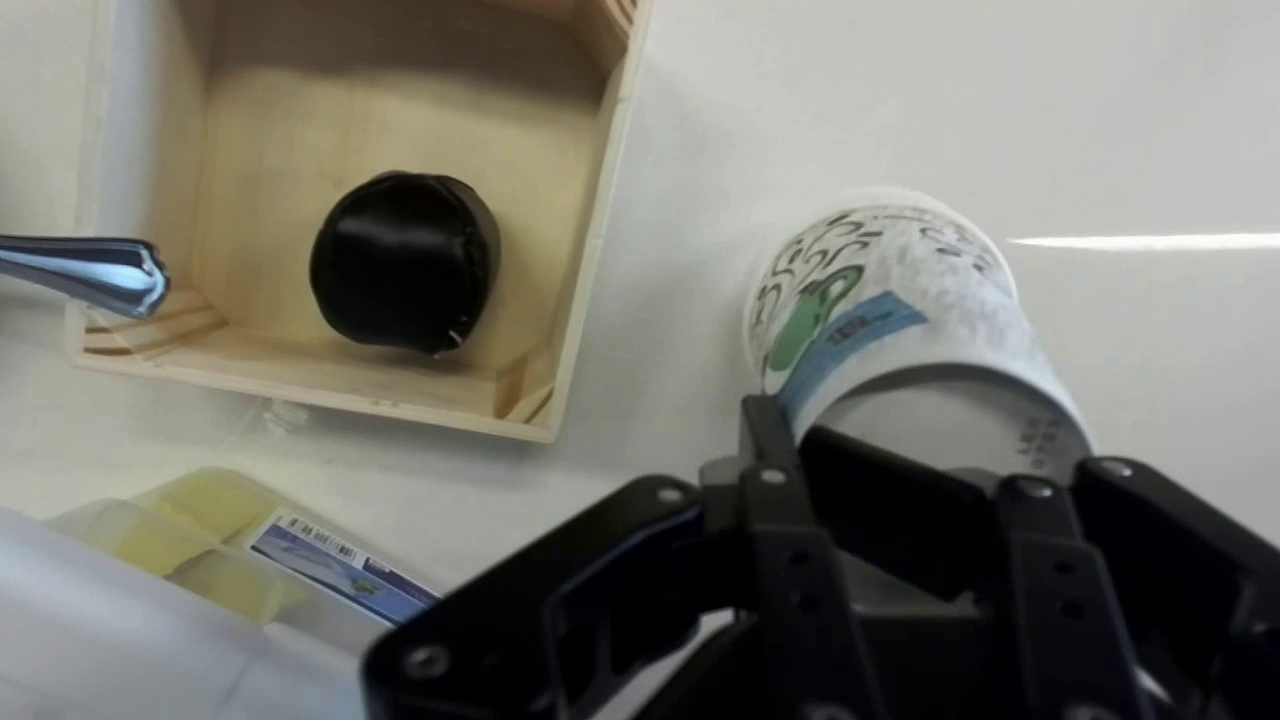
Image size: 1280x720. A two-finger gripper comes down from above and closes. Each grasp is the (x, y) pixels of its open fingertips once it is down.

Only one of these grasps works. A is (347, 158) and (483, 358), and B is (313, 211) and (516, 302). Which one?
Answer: B

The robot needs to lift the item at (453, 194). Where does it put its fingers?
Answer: [[303, 258], [517, 256]]

